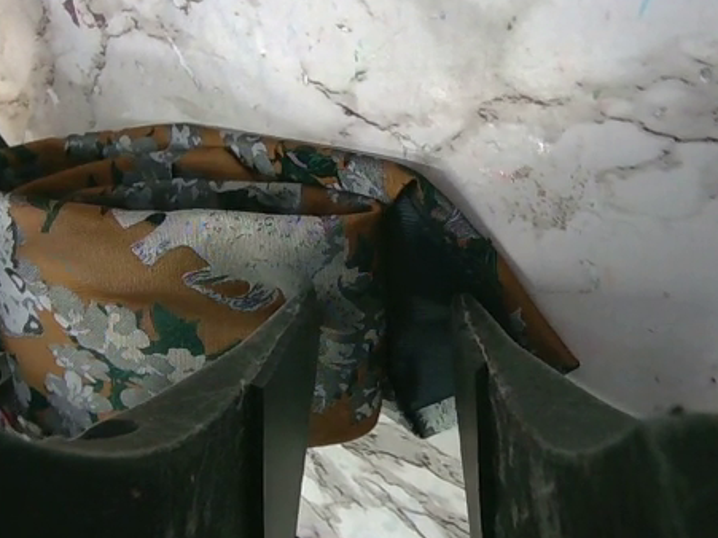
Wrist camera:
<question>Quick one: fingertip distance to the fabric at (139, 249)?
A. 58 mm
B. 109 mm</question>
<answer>A. 58 mm</answer>
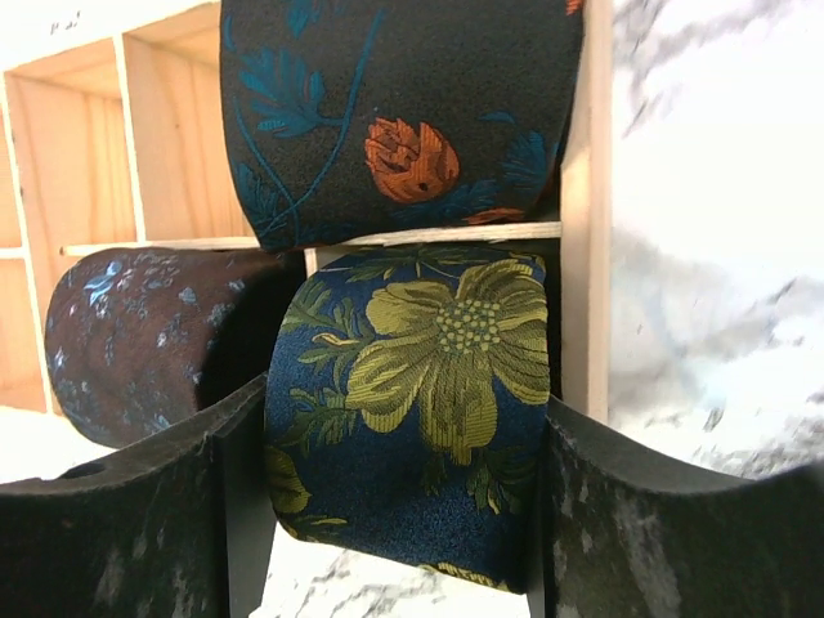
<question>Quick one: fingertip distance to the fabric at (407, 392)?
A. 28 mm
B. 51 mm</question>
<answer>B. 51 mm</answer>
